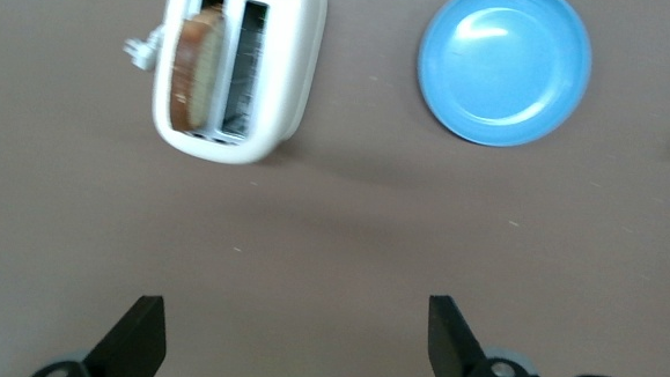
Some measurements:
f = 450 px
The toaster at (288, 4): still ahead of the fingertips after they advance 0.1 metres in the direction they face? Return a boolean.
True
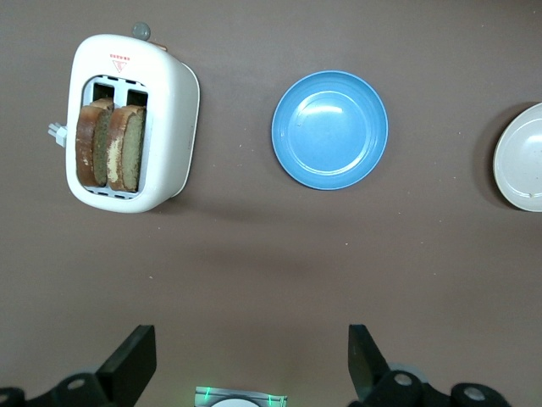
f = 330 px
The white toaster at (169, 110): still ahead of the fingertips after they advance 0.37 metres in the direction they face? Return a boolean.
False
